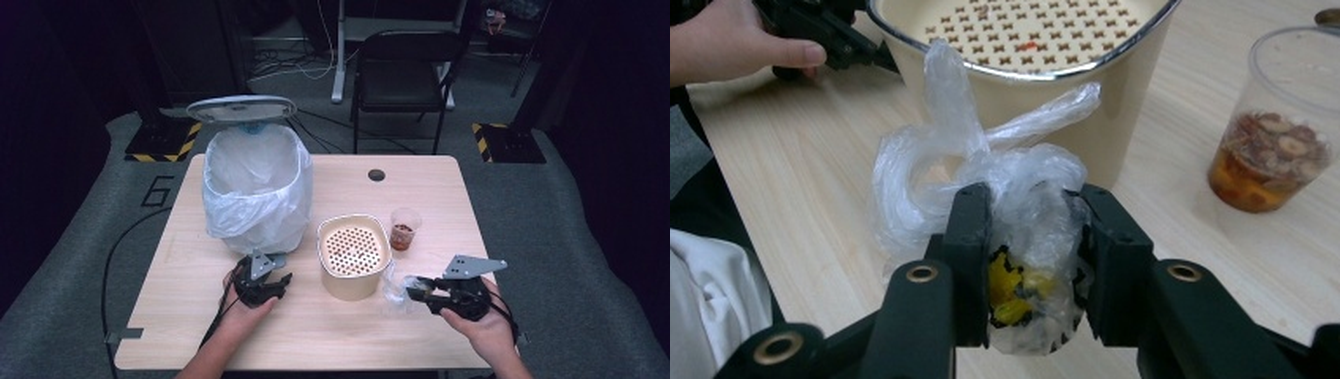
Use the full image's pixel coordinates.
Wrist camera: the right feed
farther from camera (the bag at (1023, 195) vs the spot at (1168, 11)) ... spot at (1168, 11)
sensor-to-spot at (1140, 315) distance (inches) ... 3.0
the spot at (740, 209) depth (from camera) (inches) ... 11.1
lens-to-spot at (1016, 160) distance (inches) ... 4.6
the spot at (1126, 371) range from camera (inches) ... 7.8
estimated depth of the spot at (1136, 244) (inches) ... 2.9
the spot at (914, 44) distance from viewpoint (inches) ... 6.4
